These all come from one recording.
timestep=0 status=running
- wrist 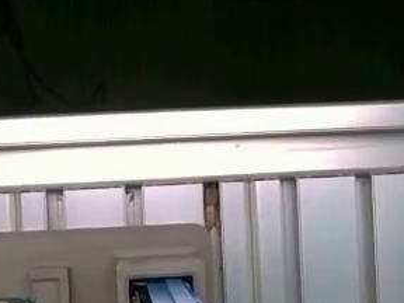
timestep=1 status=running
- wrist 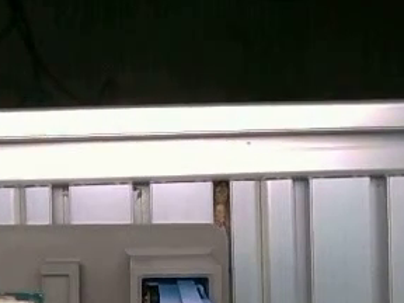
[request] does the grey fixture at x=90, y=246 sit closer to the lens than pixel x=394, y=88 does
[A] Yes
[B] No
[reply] A
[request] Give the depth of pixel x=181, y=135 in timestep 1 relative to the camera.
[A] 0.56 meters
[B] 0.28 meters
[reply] B
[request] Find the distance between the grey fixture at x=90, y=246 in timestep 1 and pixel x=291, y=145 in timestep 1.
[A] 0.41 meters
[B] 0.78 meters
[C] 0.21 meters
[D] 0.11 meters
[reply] D
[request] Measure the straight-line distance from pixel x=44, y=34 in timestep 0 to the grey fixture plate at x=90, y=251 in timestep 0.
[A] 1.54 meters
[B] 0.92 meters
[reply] B
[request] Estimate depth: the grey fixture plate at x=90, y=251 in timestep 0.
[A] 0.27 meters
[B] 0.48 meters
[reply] A
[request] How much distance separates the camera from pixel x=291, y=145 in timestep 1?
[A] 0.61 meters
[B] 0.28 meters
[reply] B
